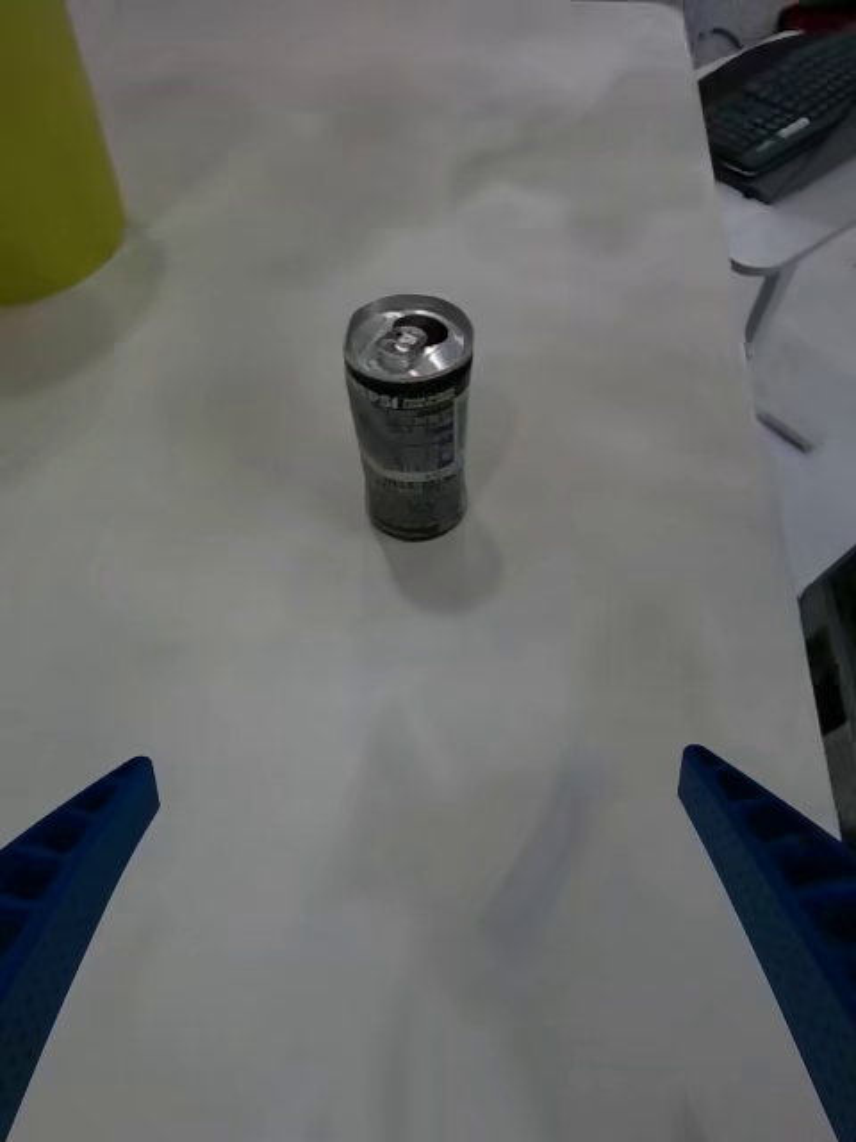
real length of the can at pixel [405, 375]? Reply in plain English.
The physical length of the can at pixel [405, 375] comes to roughly 11.1 cm.
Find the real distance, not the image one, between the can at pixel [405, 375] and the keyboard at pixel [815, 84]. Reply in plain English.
The actual distance between the can at pixel [405, 375] and the keyboard at pixel [815, 84] is close to 104.7 cm.
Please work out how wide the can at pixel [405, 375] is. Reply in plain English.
The width of the can at pixel [405, 375] is 4.7 cm.
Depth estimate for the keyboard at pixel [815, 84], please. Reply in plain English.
Relative to the camera, the keyboard at pixel [815, 84] sits at a depth of 94.2 cm.
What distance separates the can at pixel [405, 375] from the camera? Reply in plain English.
The depth of the can at pixel [405, 375] is 26.3 cm.
